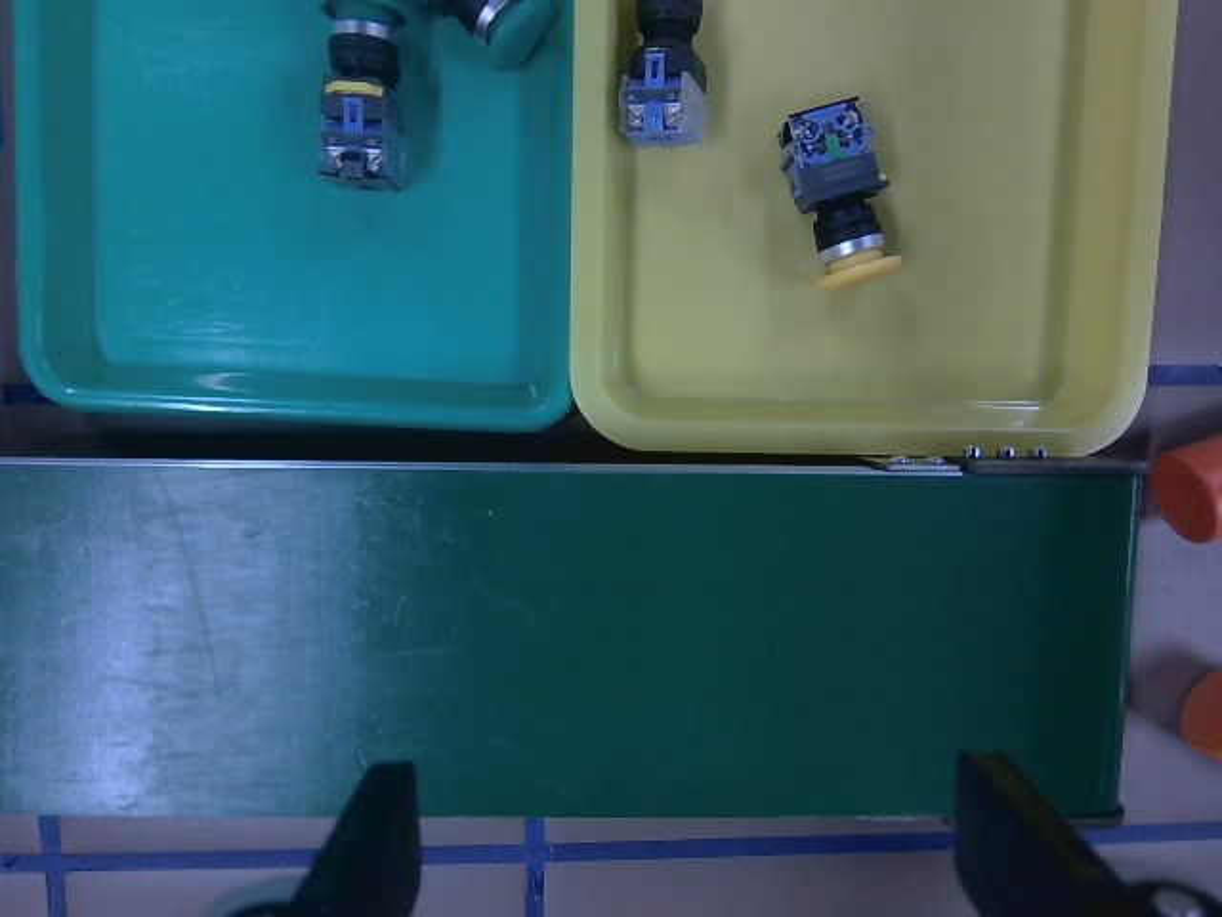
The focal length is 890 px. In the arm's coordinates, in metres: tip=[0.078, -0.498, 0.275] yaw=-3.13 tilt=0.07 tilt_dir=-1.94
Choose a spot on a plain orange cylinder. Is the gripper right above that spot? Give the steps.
Plain orange cylinder: pixel (1186, 472)
Where the gripper would land: (632, 578)
Offset right in the image ≈ 0.266 m
Offset up in the image ≈ 0.034 m
Image right, in the arm's axes = (cos(yaw), sin(yaw)) = (cos(-3.13), sin(-3.13)) = (-1.000, -0.012)
Image up, in the arm's axes = (-sin(yaw), cos(yaw)) = (0.012, -1.000)
Move = offset right * image right + offset up * image up = 0.266 * (-1.000, -0.012) + 0.034 * (0.012, -1.000) = (-0.266, -0.037) m
New position = tip + move = (0.078, -0.498) + (-0.266, -0.037) = (-0.188, -0.535) m
Distance to move = sqrt((-0.266)^2 + (-0.037)^2) = 0.269 m
Lined up (within 0.02 m)? 0.269 >= 0.02, so no
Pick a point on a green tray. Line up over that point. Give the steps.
Green tray: pixel (201, 276)
Where the gripper would land: (632, 578)
Offset right in the image ≈ -0.195 m
Offset up in the image ≈ 0.137 m
Image right, in the arm's axes = (cos(yaw), sin(yaw)) = (cos(-3.13), sin(-3.13)) = (-1.000, -0.012)
Image up, in the arm's axes = (-sin(yaw), cos(yaw)) = (0.012, -1.000)
Move = offset right * image right + offset up * image up = -0.195 * (-1.000, -0.012) + 0.137 * (0.012, -1.000) = (0.197, -0.135) m
New position = tip + move = (0.078, -0.498) + (0.197, -0.135) = (0.275, -0.633) m
Distance to move = sqrt(0.197^2 + (-0.135)^2) = 0.239 m
Lined up to begin with (within 0.02 m)? 0.239 >= 0.02, so no
